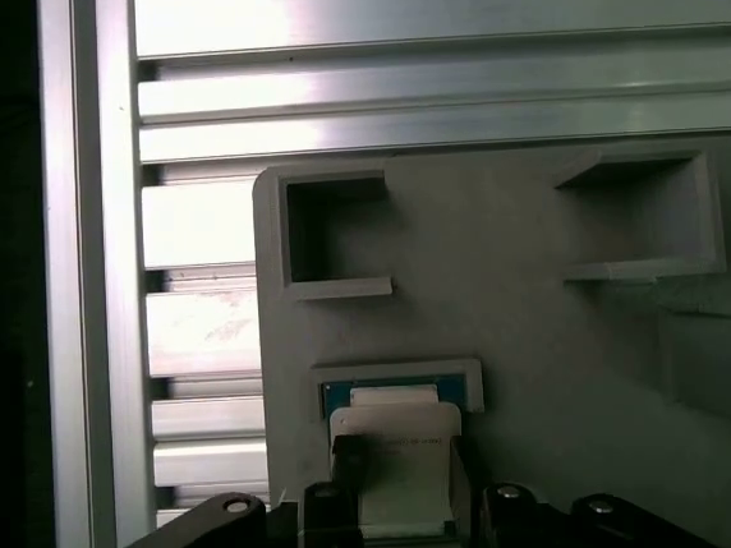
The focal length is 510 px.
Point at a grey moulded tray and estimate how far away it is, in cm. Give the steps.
Position in the image: (643, 207)
Opposite edges: (574, 219), (719, 204)
Span in pixels = sqrt((719 - 574)^2 + (219 - 204)^2) = 146 px
Actual span: about 4.7 cm
Depth = focal length * actual span / span in pixels = 510 * 4.7 / 146 = 16.4 cm
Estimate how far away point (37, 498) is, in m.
1.01
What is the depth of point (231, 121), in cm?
19.1
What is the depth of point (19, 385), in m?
1.02
